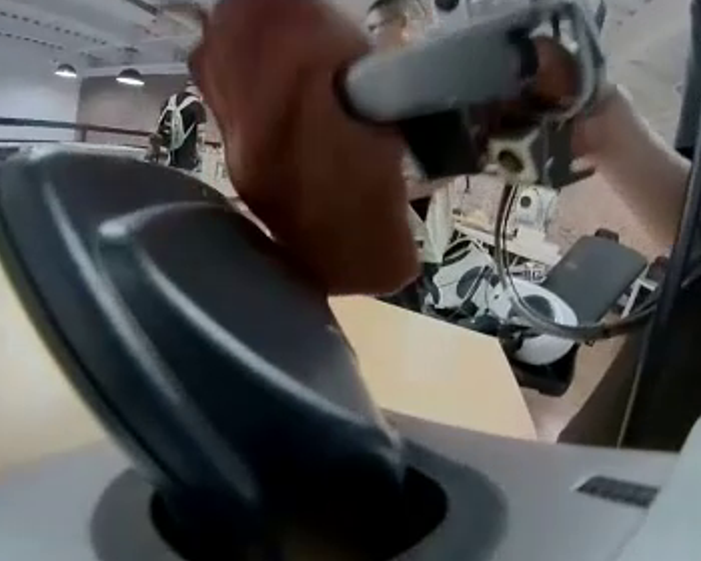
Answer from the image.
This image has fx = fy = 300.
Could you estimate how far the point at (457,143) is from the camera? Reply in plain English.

Roughly 113mm from the viewpoint.

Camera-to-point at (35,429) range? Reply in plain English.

I'd estimate 135mm.

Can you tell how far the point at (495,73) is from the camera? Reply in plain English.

Around 91mm.

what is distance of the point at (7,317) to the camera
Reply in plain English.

It's about 199mm away.

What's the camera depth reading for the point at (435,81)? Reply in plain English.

Somewhere near 91mm.

